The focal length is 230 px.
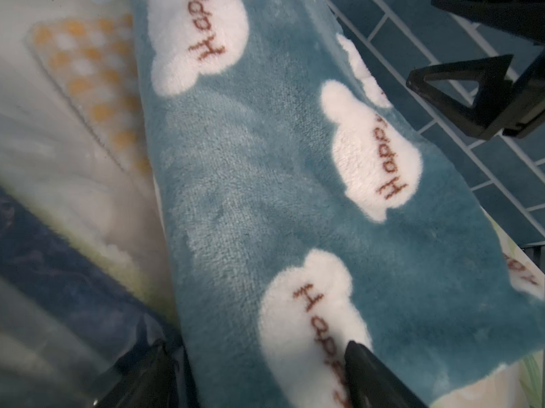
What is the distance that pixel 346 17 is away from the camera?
0.363m

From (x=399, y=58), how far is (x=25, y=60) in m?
0.422

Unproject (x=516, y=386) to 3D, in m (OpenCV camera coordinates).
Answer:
(0.255, 0.180, 0.247)

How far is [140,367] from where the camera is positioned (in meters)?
0.073

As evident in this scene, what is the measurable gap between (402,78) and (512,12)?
243 mm

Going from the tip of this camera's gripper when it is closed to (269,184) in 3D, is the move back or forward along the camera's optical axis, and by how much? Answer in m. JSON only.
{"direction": "forward", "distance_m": 0.018}

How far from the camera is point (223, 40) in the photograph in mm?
124

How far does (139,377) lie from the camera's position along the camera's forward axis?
6.8 cm

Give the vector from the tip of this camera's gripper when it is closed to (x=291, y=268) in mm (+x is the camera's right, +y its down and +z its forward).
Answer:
(13, -30, 2)

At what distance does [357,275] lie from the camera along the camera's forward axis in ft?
0.365

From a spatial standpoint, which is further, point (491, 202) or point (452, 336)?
point (491, 202)

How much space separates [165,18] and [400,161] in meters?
0.152

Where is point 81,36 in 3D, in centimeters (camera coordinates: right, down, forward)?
(-14.2, -11.6, 16.6)

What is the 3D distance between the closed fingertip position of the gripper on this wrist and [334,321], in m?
0.033

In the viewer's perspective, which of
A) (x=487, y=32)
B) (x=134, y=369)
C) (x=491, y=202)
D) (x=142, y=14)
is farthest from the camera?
(x=491, y=202)

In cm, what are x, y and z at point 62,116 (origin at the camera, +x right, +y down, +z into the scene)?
(-14.0, -5.4, 14.5)

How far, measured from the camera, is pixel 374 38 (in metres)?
0.361

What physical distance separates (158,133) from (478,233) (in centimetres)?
19.1

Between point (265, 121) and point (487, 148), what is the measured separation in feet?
1.297

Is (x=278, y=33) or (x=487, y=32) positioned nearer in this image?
(x=278, y=33)

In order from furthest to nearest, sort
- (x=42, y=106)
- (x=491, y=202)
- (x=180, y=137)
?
(x=491, y=202)
(x=42, y=106)
(x=180, y=137)

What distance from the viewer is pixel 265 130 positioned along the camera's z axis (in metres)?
0.123

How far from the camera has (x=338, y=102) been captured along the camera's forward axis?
145 millimetres

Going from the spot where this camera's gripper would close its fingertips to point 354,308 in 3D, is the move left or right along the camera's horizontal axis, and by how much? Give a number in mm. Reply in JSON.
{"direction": "right", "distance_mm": 42}

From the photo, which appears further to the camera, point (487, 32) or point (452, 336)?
point (487, 32)

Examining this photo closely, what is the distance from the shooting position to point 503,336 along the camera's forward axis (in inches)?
4.99

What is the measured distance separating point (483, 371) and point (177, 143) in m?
0.180
